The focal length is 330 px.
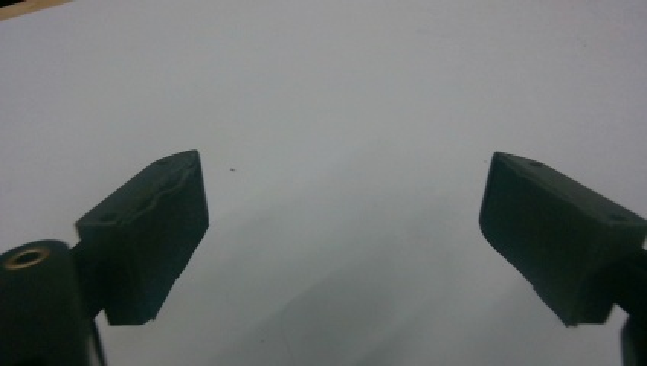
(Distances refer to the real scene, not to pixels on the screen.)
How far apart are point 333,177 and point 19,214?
5.90 inches

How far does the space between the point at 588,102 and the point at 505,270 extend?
120 mm

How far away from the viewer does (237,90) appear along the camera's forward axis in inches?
8.03

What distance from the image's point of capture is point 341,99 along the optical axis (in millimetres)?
193

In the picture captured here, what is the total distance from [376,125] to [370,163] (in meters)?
0.027

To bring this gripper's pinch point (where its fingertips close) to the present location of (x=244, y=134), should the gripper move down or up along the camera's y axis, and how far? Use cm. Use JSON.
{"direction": "up", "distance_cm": 2.2}

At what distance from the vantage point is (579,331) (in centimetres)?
11.1

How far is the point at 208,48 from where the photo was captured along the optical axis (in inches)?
9.32

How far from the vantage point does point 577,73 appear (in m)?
0.195

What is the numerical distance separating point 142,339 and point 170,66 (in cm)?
17.8

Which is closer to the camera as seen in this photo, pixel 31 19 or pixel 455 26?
pixel 455 26

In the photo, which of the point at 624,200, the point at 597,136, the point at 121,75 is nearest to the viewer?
the point at 624,200

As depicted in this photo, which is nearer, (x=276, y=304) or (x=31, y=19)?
(x=276, y=304)

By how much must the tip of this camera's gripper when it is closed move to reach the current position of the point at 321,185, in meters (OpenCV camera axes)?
(-0.006, 0.006, 0.049)

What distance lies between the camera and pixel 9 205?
0.523 ft

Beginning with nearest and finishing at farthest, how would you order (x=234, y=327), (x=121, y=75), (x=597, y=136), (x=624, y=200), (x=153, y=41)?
(x=234, y=327) < (x=624, y=200) < (x=597, y=136) < (x=121, y=75) < (x=153, y=41)

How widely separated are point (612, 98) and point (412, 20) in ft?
0.439

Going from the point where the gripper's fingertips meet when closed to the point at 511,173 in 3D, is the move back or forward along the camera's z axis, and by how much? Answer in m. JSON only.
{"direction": "back", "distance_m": 0.023}

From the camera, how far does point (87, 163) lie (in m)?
0.173

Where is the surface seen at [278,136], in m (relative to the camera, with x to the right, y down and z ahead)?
(-0.024, -0.025, 0.178)

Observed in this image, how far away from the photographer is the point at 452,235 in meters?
0.136

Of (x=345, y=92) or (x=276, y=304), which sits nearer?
(x=276, y=304)

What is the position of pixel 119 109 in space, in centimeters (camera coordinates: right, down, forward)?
(-12.4, -4.5, 20.0)

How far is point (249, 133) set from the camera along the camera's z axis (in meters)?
0.180

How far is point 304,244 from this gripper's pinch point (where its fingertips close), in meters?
0.045

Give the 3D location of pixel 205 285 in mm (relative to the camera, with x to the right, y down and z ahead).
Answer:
(-46, 40, 129)

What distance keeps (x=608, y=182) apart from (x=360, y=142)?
113 millimetres
